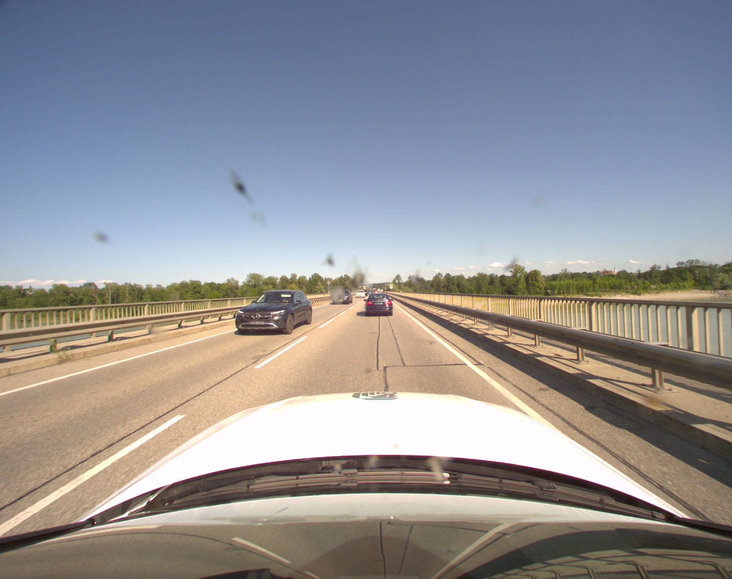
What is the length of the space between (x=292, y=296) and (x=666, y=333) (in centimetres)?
1111

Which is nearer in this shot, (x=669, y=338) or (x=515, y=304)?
(x=669, y=338)

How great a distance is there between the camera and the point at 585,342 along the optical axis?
4367 millimetres

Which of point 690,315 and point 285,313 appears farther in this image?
point 285,313

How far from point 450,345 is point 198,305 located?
1200cm

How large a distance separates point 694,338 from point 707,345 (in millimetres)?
239

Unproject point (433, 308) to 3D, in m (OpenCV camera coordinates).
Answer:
(4.18, 1.33, 18.31)

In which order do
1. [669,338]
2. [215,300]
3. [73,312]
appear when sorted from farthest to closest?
[215,300], [73,312], [669,338]

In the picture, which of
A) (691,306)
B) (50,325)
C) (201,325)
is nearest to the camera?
(691,306)

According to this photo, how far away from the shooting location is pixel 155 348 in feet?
24.3

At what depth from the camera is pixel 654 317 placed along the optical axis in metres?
4.71

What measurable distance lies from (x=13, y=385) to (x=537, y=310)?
11434mm

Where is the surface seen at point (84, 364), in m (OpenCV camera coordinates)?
(-6.13, 1.62, 5.86)

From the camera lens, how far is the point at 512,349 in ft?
20.4

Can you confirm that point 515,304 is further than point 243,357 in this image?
Yes

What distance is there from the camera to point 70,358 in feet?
20.2

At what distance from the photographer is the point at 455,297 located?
55.4 feet

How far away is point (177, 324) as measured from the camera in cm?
1035

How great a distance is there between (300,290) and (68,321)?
7.15m

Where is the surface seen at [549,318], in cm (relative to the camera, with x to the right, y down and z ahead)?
(499, 85, 768)

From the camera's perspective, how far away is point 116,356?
663cm

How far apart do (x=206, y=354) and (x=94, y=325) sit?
314 cm

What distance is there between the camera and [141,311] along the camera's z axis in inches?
397
